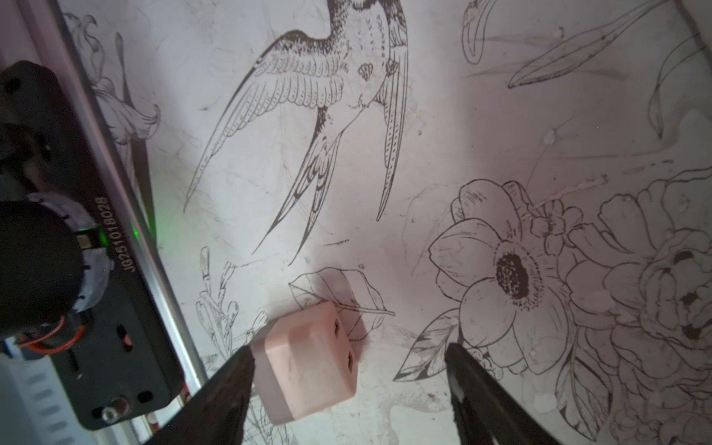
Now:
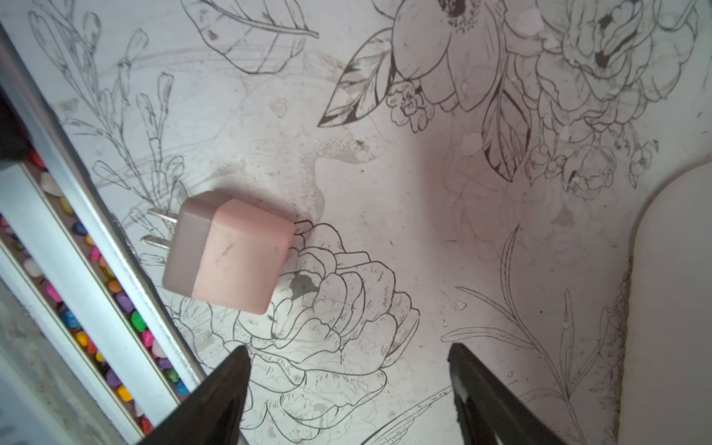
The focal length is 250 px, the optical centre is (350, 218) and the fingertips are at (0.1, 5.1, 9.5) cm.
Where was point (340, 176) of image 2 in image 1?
[413, 421]
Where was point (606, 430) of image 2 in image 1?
out of view
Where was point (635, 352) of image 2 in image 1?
out of view
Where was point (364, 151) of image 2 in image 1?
[435, 402]
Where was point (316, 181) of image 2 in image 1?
[391, 424]
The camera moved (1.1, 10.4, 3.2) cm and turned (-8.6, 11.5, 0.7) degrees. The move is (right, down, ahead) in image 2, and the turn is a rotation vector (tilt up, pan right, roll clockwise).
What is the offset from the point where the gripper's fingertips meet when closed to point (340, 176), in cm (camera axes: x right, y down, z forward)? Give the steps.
In image 1: (413, 421)
Lens distortion: small, but non-square pixels can throw off triangulation
Depth ≈ 12.7 cm
Right of the camera = (x - centre x) × depth / focal length = (340 - 350) × 12.7 / 250 = -0.5 cm
Down from the camera = (y - centre y) × depth / focal length = (176 - 218) × 12.7 / 250 = -2.1 cm
Offset = (right, down, depth) - fingertips = (-0.5, -2.1, 12.7) - (0.1, 5.1, 9.5) = (-0.6, -7.2, 3.2) cm
Is that point where the fingertips would close? no
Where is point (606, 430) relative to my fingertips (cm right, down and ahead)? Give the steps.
In image 1: out of view, so can't triangulate
Depth ≈ 18.8 cm
Right of the camera ≈ 19.3 cm
Down from the camera ≈ 14.9 cm
Offset = (right, down, depth) - fingertips = (19.3, 14.9, 18.8) - (0.1, 5.1, 9.5) = (19.2, 9.8, 9.3) cm
Is that point where the fingertips would close? no
